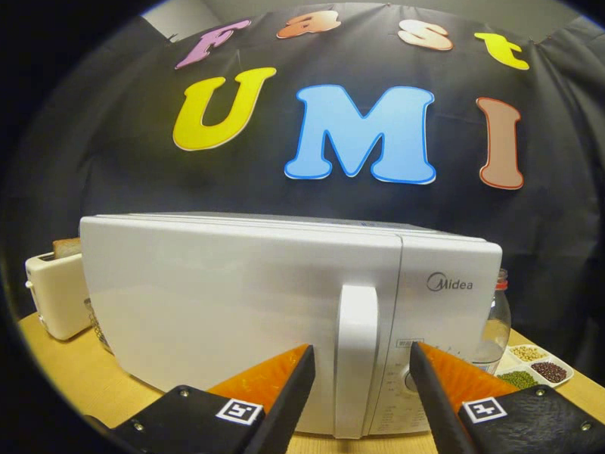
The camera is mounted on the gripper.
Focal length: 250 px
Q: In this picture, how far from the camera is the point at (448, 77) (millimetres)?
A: ~442 millimetres
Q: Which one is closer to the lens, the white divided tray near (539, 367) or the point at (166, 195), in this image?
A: the white divided tray near (539, 367)
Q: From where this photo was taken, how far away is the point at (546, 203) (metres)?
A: ~0.389 metres
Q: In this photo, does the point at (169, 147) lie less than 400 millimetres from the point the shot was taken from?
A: no
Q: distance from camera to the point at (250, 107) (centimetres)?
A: ~54.5 centimetres
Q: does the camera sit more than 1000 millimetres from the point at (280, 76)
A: no
